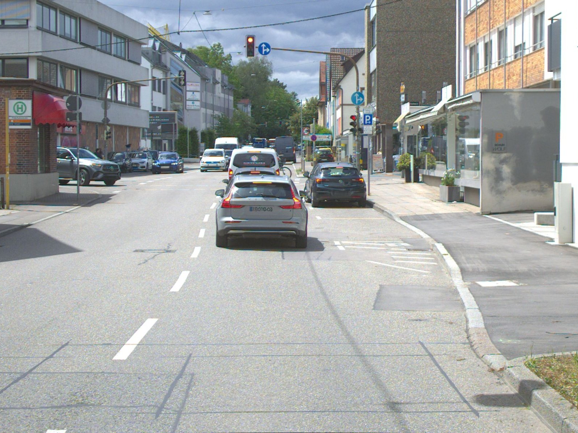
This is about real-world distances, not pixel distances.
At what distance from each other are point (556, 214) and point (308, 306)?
54.0 ft

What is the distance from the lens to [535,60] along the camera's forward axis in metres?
41.3

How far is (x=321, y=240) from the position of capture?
92.0 feet

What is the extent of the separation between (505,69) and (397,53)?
24.8 m

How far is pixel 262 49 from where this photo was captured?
54.2 meters

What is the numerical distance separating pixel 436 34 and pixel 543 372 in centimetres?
6377

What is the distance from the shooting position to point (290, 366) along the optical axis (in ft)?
33.5

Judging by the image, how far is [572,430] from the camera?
724 cm

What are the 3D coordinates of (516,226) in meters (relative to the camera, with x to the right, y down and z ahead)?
(5.53, 0.25, 30.08)

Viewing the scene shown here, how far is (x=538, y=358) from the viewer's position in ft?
33.8

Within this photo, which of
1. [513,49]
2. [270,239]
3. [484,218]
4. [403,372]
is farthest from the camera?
[513,49]

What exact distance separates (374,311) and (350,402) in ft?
19.5

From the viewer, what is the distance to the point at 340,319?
13.7m

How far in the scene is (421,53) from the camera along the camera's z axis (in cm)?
7169

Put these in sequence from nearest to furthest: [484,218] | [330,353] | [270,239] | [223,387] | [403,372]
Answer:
[223,387] → [403,372] → [330,353] → [270,239] → [484,218]

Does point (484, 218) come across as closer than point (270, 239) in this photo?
No

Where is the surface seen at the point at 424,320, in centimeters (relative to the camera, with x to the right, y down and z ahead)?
(149, 114, 1362)

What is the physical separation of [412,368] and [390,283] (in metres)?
7.86

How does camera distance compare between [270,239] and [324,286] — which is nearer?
[324,286]

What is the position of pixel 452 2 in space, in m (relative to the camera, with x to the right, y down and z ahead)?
(9.45, -12.30, 71.50)

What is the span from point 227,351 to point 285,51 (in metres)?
44.3

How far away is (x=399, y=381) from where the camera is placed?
9548mm
